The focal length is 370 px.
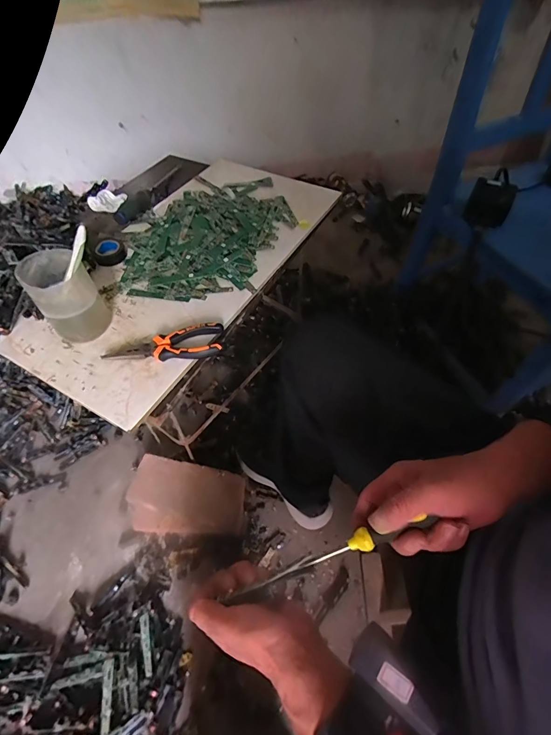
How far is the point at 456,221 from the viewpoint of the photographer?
0.687m

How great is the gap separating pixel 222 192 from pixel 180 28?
0.685 m

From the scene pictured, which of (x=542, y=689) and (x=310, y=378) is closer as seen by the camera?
(x=542, y=689)

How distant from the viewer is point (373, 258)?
3.803ft

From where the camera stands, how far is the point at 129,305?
21.55 inches

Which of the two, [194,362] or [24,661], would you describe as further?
[24,661]

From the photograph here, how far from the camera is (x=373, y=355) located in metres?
0.478

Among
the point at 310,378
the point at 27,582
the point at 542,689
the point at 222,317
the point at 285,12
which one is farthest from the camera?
the point at 285,12

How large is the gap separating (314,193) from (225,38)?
2.234 feet

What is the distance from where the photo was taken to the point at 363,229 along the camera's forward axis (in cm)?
122.4

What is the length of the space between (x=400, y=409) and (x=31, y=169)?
1.423 metres

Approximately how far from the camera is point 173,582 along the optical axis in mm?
711

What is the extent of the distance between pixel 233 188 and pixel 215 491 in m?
0.586

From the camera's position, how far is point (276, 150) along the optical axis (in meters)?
1.232

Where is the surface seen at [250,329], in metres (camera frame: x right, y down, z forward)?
(-0.072, -0.107, 1.049)

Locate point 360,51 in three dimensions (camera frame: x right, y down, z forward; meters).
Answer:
(0.228, -0.846, 0.993)

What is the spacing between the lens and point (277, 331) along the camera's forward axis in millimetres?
1015

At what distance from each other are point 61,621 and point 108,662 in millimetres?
134

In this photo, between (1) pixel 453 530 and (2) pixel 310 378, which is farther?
(2) pixel 310 378

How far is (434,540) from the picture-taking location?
12.16 inches

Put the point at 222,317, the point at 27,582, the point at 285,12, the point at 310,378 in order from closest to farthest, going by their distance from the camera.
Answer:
1. the point at 310,378
2. the point at 222,317
3. the point at 27,582
4. the point at 285,12

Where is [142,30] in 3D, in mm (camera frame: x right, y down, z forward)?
(-363, -920, 1011)

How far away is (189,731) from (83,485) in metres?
0.487
